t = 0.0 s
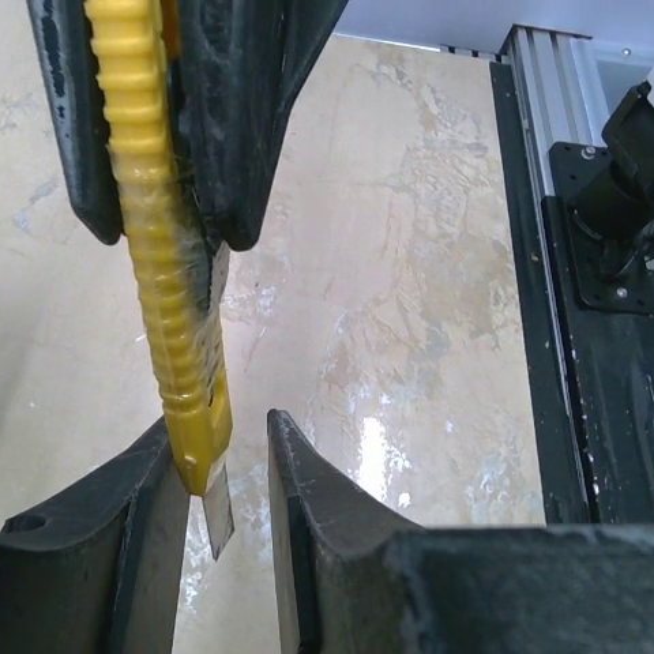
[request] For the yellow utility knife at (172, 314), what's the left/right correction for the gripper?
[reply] 6 mm left
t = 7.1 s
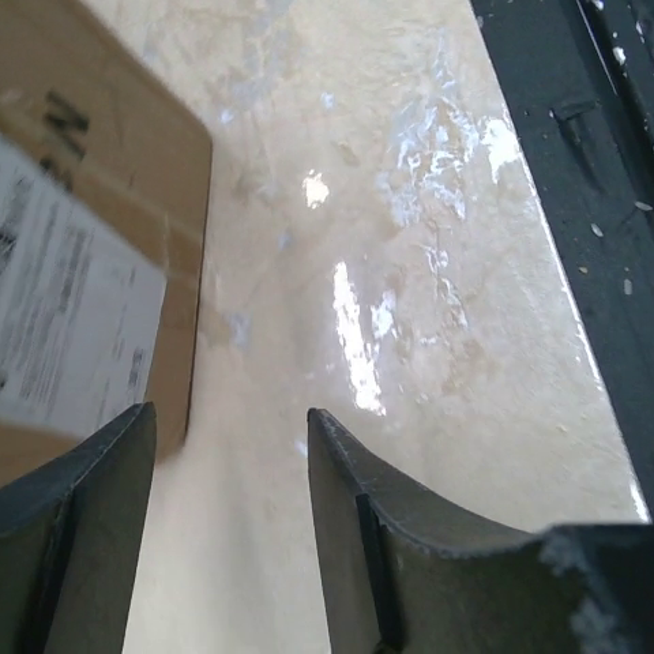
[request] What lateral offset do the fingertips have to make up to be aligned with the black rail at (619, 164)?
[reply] 148 mm right
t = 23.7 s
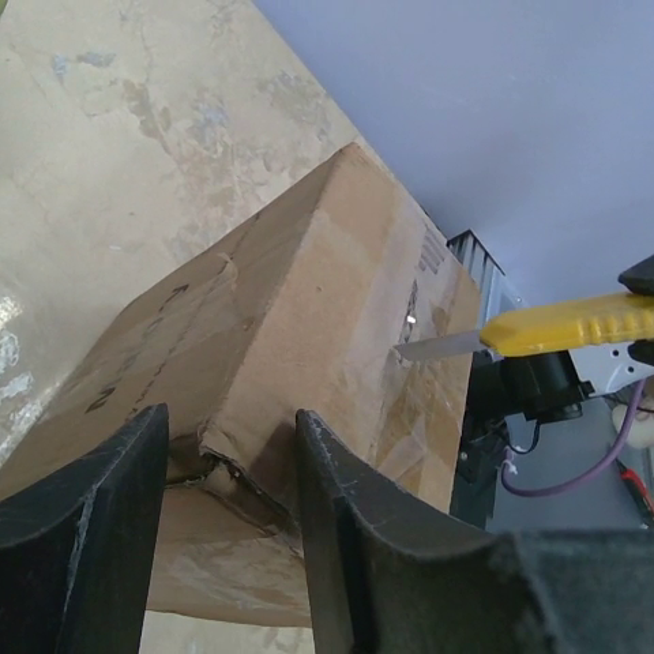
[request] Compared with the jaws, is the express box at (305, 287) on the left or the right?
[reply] right
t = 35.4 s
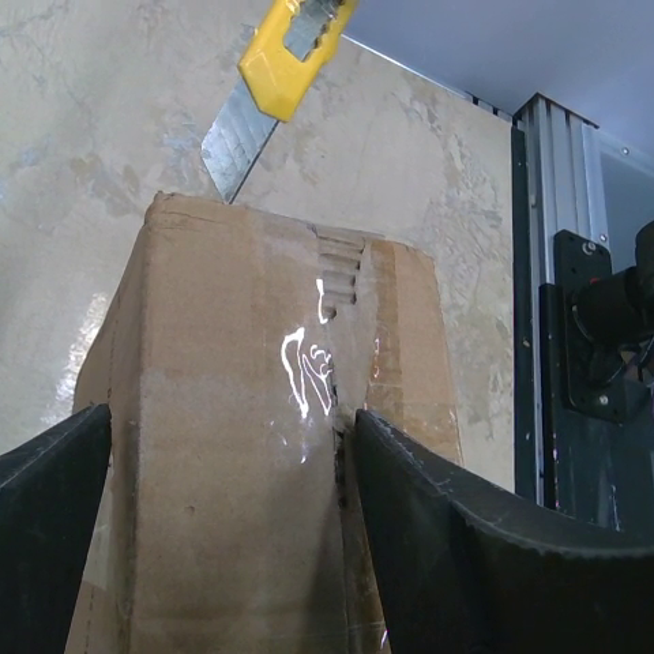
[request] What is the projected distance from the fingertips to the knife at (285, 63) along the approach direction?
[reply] about 82 mm
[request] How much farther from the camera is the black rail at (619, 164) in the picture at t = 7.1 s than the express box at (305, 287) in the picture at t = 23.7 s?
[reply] 29 mm
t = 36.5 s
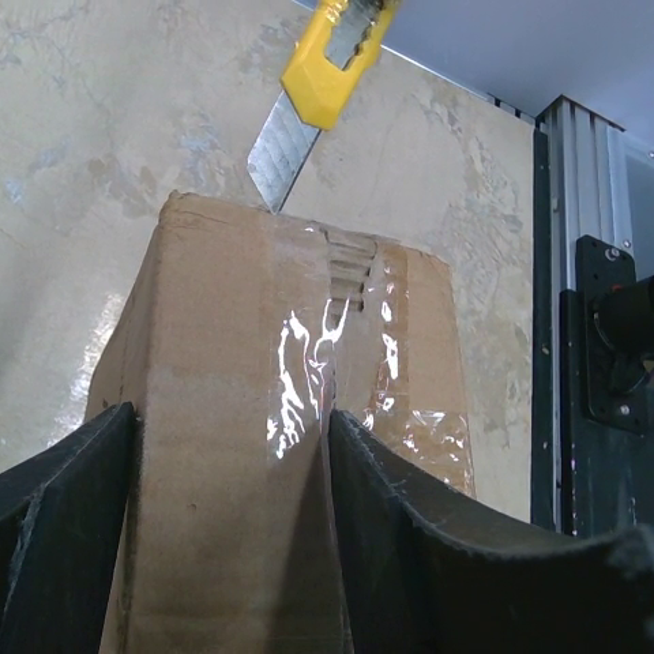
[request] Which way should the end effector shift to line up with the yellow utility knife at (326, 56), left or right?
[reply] right
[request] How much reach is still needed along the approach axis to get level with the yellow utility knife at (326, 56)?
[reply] about 82 mm
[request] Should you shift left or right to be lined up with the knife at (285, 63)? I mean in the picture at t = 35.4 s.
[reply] right
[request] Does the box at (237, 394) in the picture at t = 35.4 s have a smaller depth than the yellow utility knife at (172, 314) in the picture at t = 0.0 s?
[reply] no
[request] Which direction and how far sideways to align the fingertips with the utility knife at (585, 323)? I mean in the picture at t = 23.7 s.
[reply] 96 mm right
